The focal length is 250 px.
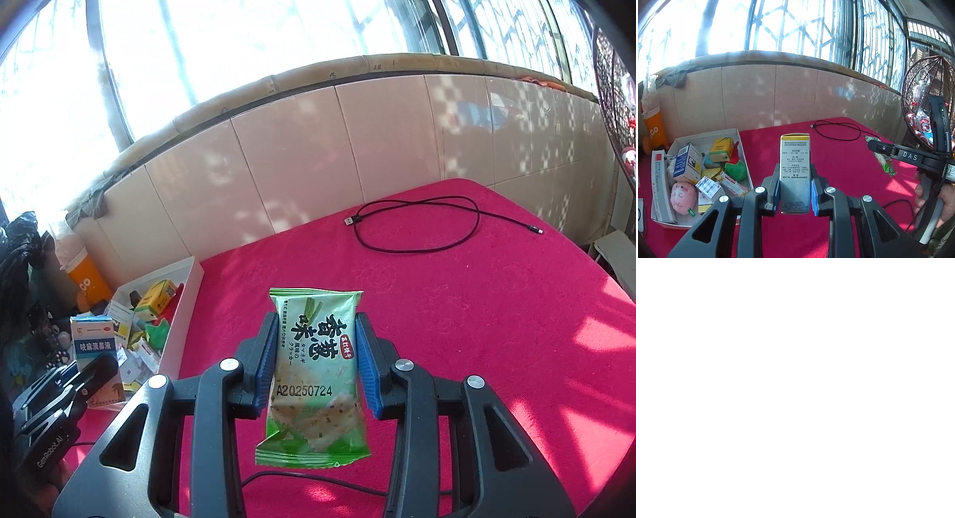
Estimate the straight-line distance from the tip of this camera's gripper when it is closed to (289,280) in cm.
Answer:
23.7

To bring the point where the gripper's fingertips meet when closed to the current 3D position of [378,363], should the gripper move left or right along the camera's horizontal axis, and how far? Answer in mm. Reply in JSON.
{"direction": "right", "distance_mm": 22}

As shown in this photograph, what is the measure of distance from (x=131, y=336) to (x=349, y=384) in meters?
0.40

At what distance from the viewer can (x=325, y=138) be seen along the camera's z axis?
0.42 m

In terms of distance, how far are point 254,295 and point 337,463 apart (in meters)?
0.30

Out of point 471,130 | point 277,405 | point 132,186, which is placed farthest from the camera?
point 471,130

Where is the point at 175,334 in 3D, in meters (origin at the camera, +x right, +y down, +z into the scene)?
(-0.196, 0.103, 0.295)

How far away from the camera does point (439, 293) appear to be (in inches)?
10.21

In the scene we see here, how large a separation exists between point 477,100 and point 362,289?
529 mm

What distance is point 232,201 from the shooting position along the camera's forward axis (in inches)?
17.81

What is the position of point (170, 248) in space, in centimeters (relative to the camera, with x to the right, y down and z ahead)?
(-32.2, -2.6, 48.1)

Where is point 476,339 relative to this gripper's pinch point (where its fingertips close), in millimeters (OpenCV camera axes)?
(160, 42, 66)

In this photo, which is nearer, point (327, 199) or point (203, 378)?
point (203, 378)

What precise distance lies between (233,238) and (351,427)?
0.46 meters

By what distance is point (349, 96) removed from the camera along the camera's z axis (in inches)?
14.85

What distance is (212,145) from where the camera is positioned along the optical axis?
0.39m

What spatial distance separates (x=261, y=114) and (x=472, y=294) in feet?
1.40

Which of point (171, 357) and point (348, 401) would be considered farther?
point (171, 357)

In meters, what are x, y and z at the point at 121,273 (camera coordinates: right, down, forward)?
(-0.496, 0.033, 0.485)

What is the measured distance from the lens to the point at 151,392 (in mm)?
58

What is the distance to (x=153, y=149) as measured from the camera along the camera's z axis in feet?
1.28

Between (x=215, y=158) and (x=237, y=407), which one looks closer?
(x=237, y=407)

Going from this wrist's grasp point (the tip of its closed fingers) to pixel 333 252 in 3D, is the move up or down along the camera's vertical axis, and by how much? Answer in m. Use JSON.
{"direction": "up", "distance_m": 0.050}

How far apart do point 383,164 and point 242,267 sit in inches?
13.47

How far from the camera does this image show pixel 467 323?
0.21 meters

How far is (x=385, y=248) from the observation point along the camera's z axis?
0.36 m

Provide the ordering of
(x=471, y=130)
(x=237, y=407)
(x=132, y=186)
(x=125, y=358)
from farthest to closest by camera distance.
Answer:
1. (x=471, y=130)
2. (x=132, y=186)
3. (x=125, y=358)
4. (x=237, y=407)
